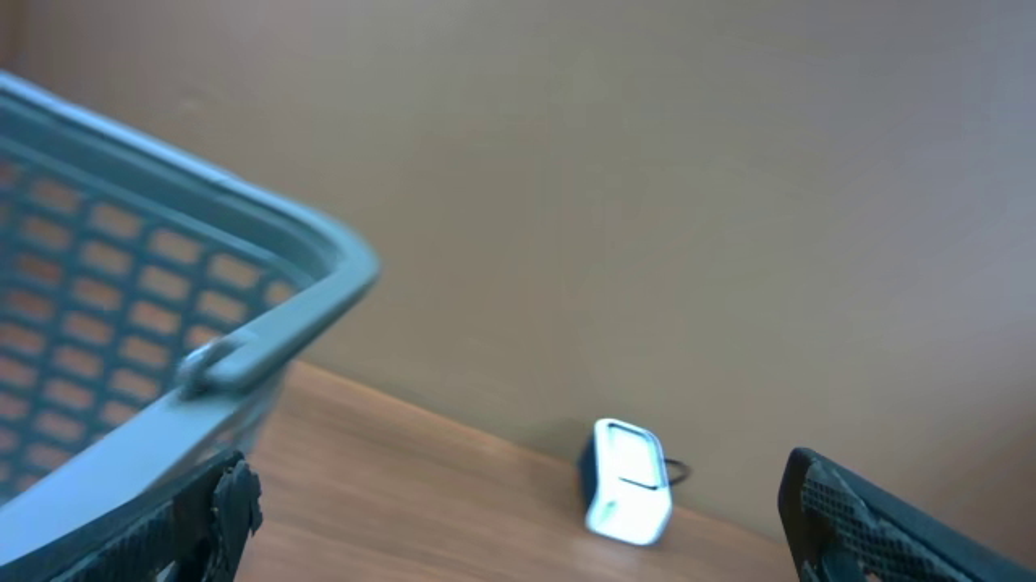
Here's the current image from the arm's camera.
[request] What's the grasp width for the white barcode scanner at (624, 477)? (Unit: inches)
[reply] Best guess: 4.1 in.
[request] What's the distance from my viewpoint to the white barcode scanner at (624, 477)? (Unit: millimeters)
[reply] Maybe 603 mm.
